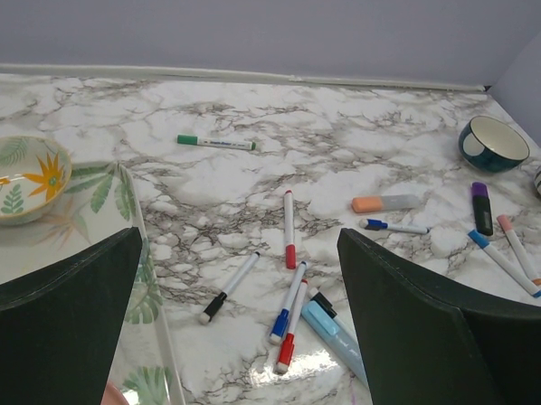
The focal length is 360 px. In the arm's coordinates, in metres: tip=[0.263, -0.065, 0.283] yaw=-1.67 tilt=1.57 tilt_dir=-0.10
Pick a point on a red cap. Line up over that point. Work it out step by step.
Red cap: pixel (289, 257)
Spot straight below the gripper: (193, 381)
Error right in the image ~ 0.107 m
Error up in the image ~ 0.147 m
Image right, in the arm's axes = (cos(yaw), sin(yaw)) = (cos(-1.67), sin(-1.67)) = (-0.099, -0.995)
Image up, in the arm's axes = (-sin(yaw), cos(yaw)) = (0.995, -0.099)
Move = error right * image right + error up * image up = 0.107 * (-0.099, -0.995) + 0.147 * (0.995, -0.099) = (0.136, -0.121) m
Goal = tip + move = (0.263, -0.065) + (0.136, -0.121) = (0.399, -0.186) m
Length of the move = sqrt(0.136**2 + (-0.121)**2) = 0.182 m
Lined up already (within 0.02 m)? 0.182 >= 0.02, so no
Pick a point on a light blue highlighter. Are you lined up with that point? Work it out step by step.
Light blue highlighter: pixel (337, 332)
Spot straight below the gripper: (193, 381)
Error right in the image ~ 0.156 m
Error up in the image ~ 0.054 m
Image right, in the arm's axes = (cos(yaw), sin(yaw)) = (cos(-1.67), sin(-1.67)) = (-0.099, -0.995)
Image up, in the arm's axes = (-sin(yaw), cos(yaw)) = (0.995, -0.099)
Move = error right * image right + error up * image up = 0.156 * (-0.099, -0.995) + 0.054 * (0.995, -0.099) = (0.038, -0.161) m
Goal = tip + move = (0.263, -0.065) + (0.038, -0.161) = (0.301, -0.226) m
Length of the move = sqrt(0.038**2 + (-0.161)**2) = 0.165 m
Lined up (within 0.02 m)? 0.165 >= 0.02, so no
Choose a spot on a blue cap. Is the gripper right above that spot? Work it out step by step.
Blue cap: pixel (278, 324)
Spot straight below the gripper: (193, 381)
Error right in the image ~ 0.088 m
Error up in the image ~ 0.059 m
Image right, in the arm's axes = (cos(yaw), sin(yaw)) = (cos(-1.67), sin(-1.67)) = (-0.099, -0.995)
Image up, in the arm's axes = (-sin(yaw), cos(yaw)) = (0.995, -0.099)
Move = error right * image right + error up * image up = 0.088 * (-0.099, -0.995) + 0.059 * (0.995, -0.099) = (0.050, -0.093) m
Goal = tip + move = (0.263, -0.065) + (0.050, -0.093) = (0.313, -0.158) m
Length of the move = sqrt(0.050**2 + (-0.093)**2) = 0.106 m
Lined up (within 0.02 m)? 0.106 >= 0.02, so no
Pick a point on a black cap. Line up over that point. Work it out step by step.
Black cap: pixel (213, 307)
Spot straight below the gripper: (193, 381)
Error right in the image ~ 0.013 m
Error up in the image ~ 0.072 m
Image right, in the arm's axes = (cos(yaw), sin(yaw)) = (cos(-1.67), sin(-1.67)) = (-0.099, -0.995)
Image up, in the arm's axes = (-sin(yaw), cos(yaw)) = (0.995, -0.099)
Move = error right * image right + error up * image up = 0.013 * (-0.099, -0.995) + 0.072 * (0.995, -0.099) = (0.070, -0.020) m
Goal = tip + move = (0.263, -0.065) + (0.070, -0.020) = (0.333, -0.085) m
Length of the move = sqrt(0.070**2 + (-0.020)**2) = 0.073 m
Lined up already (within 0.02 m)? 0.073 >= 0.02, so no
